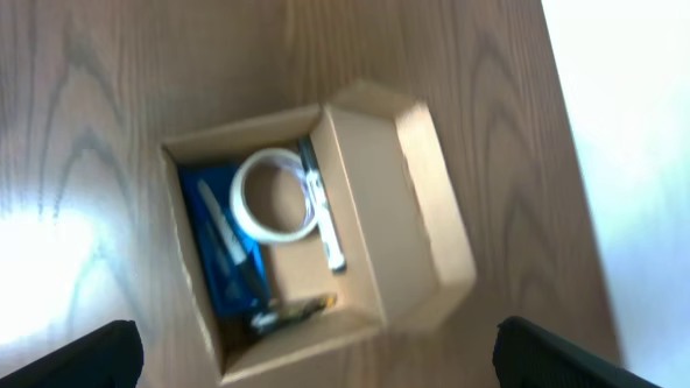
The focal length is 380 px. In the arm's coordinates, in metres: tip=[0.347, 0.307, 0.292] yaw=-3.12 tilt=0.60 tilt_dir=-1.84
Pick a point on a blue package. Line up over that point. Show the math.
Blue package: at (236, 302)
Going straight down, the gripper lands at: (259, 285)
Gap right in the image ≈ -0.021 m
Gap up in the image ≈ -0.016 m
Image right, in the arm's axes = (cos(yaw), sin(yaw)) = (cos(-3.12), sin(-3.12)) = (-1.000, -0.022)
Image up, in the arm's axes = (-sin(yaw), cos(yaw)) = (0.022, -1.000)
Move = gap right · image right + gap up · image up = -0.021 · (-1.000, -0.022) + (-0.016) · (0.022, -1.000) = (0.021, 0.016) m
New position = tip + move = (0.347, 0.307) + (0.021, 0.016) = (0.368, 0.323) m
Length of the move = √(0.021² + 0.016²) = 0.026 m
Lined up already (within 0.02 m)? 0.026 ≥ 0.02, so no
